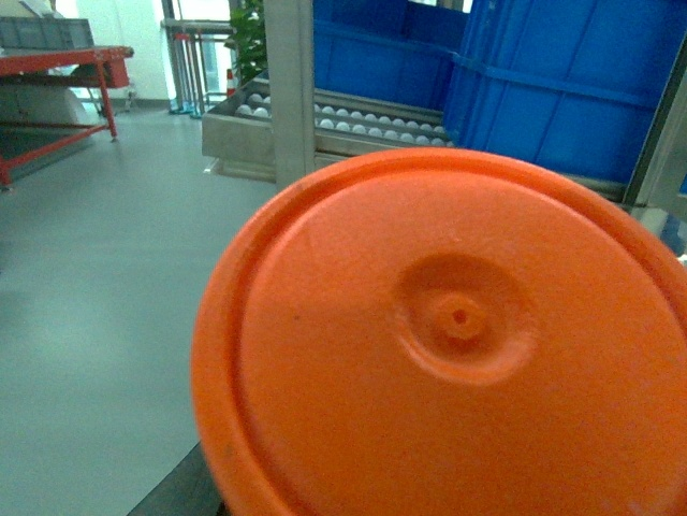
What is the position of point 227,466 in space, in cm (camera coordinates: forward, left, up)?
(6.2, 1.8, -2.9)

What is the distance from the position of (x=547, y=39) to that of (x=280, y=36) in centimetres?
44.7

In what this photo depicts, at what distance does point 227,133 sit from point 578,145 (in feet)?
2.093

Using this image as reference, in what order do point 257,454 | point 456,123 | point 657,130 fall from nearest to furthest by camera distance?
point 257,454 < point 657,130 < point 456,123

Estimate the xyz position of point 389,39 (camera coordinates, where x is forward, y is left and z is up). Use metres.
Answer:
(1.119, -0.094, 0.592)

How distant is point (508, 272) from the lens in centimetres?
7.2

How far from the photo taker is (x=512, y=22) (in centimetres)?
70.9

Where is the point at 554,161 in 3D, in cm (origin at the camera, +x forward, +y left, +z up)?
(81.7, -38.3, 19.9)

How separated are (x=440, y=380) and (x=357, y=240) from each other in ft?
0.089

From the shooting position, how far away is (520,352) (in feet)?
0.224

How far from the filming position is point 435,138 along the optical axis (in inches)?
39.46

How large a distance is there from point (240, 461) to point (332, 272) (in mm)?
32

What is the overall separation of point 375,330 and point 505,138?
0.823m

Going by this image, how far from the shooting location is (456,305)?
0.071 m

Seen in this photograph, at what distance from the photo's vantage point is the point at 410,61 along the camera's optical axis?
3.803 feet

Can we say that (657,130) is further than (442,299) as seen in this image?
Yes

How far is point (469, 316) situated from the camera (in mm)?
70

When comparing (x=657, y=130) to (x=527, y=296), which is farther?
(x=657, y=130)

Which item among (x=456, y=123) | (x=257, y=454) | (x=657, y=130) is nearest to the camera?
(x=257, y=454)

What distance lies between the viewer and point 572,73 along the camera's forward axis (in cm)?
74.2

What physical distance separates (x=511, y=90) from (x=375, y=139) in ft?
0.950

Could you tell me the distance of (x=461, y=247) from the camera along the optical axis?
0.241ft

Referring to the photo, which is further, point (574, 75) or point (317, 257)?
point (574, 75)
